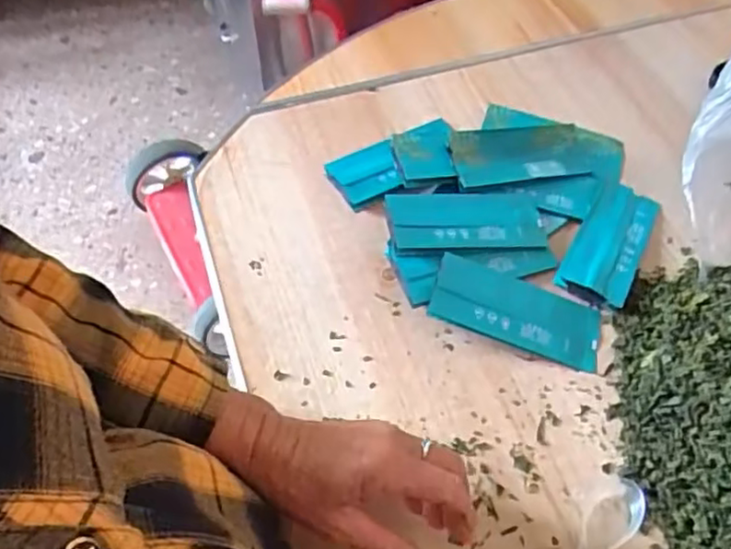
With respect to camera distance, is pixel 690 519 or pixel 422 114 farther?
pixel 422 114

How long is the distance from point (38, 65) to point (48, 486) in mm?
1952

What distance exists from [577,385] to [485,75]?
36.8 centimetres

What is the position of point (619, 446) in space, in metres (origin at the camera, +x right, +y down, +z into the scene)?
(0.180, 0.122, 0.470)

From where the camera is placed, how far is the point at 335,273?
21.80 inches

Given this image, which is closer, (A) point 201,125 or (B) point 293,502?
(B) point 293,502

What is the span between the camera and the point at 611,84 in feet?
2.52

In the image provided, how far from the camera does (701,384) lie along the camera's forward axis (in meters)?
0.46

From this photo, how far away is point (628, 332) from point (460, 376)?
13.7 cm

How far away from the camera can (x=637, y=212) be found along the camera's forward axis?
0.58m

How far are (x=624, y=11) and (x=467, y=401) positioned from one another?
0.62 metres

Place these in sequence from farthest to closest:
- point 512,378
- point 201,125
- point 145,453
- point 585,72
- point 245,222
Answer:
1. point 201,125
2. point 585,72
3. point 245,222
4. point 512,378
5. point 145,453

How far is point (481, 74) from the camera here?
27.94 inches

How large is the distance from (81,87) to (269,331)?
5.137 ft

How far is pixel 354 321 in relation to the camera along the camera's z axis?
0.52 meters

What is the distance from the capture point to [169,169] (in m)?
1.43

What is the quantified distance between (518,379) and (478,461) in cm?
7.2

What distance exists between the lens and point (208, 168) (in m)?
0.62

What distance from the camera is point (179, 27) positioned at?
1.84 metres

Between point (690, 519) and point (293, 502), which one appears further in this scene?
point (690, 519)

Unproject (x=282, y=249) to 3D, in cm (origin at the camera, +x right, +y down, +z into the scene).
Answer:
(-7.1, -2.1, 56.1)

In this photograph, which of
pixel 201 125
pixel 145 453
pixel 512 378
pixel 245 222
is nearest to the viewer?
pixel 145 453

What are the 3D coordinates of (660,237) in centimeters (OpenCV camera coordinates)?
(25.5, -3.2, 57.2)
